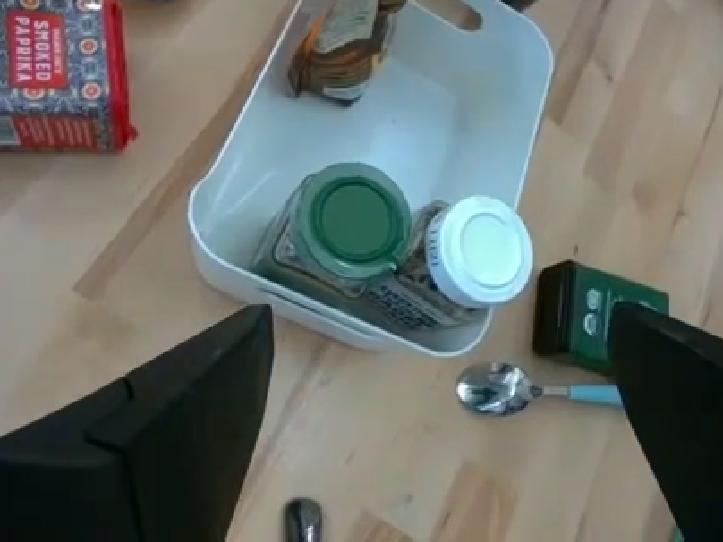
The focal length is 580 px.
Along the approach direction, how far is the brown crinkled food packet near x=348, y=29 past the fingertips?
About 8.6 inches along the axis.
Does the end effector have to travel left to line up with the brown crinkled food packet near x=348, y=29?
Yes.
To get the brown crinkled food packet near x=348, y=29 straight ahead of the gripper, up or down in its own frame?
Move up.
